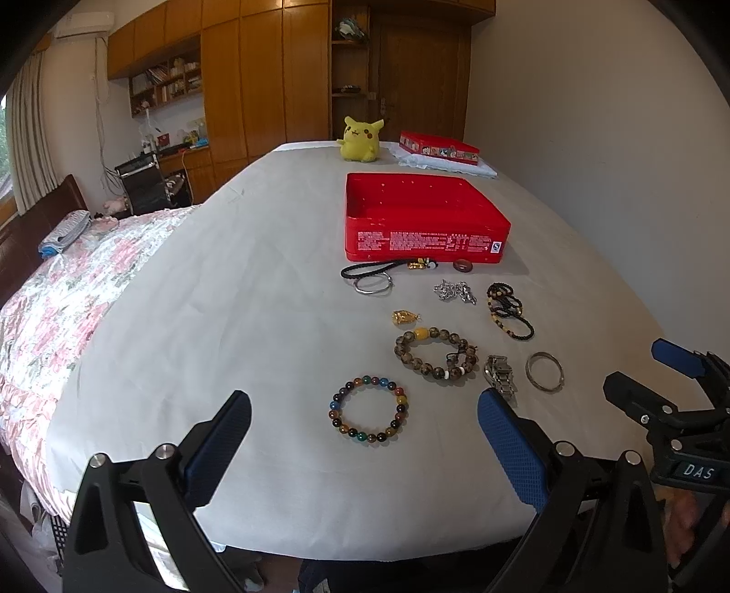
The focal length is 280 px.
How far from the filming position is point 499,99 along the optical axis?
5.007 ft

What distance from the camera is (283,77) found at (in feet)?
5.12

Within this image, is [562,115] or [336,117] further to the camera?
[336,117]

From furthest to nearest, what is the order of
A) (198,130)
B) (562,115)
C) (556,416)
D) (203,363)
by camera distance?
1. (198,130)
2. (562,115)
3. (203,363)
4. (556,416)

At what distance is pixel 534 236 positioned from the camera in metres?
0.49

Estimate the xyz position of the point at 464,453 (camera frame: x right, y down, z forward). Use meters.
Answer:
(0.081, 0.117, 0.197)

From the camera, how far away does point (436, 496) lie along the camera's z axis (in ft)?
0.57

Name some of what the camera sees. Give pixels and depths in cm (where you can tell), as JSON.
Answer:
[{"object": "red box", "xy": [424, 219]}, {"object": "bed", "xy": [205, 297], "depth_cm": 33.0}, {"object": "multi-bead bracelet", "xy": [368, 408]}]

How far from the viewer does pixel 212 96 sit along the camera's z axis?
156.8 centimetres

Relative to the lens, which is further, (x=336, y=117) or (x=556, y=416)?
(x=336, y=117)

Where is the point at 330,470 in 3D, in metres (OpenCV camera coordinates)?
(-0.026, 0.122, 0.189)

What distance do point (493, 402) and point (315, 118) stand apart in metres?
2.40

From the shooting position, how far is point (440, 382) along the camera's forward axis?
24.8 cm

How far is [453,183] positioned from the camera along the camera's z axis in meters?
0.52

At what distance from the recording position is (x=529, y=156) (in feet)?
4.51

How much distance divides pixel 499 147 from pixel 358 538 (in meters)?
2.38

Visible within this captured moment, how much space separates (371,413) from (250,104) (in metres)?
2.49

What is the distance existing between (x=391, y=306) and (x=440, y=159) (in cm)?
72.3
